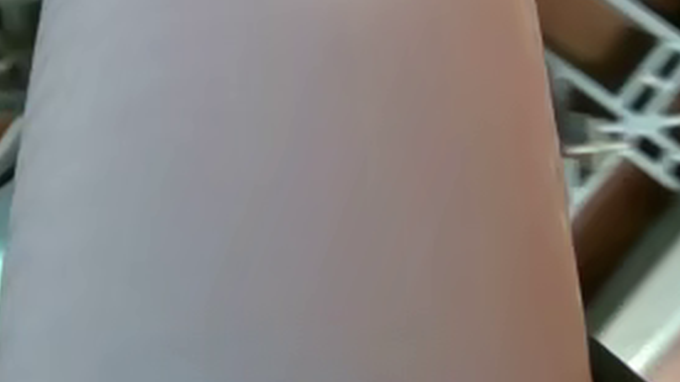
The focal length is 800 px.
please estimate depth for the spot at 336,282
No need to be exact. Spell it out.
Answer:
Seven centimetres
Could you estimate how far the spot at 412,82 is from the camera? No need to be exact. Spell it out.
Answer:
Eight centimetres
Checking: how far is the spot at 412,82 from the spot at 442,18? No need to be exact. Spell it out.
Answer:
One centimetre
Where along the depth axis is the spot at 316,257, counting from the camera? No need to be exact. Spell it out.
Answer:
Seven centimetres
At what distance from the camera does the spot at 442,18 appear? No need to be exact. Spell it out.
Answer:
Nine centimetres
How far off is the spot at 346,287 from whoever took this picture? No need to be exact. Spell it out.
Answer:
Seven centimetres
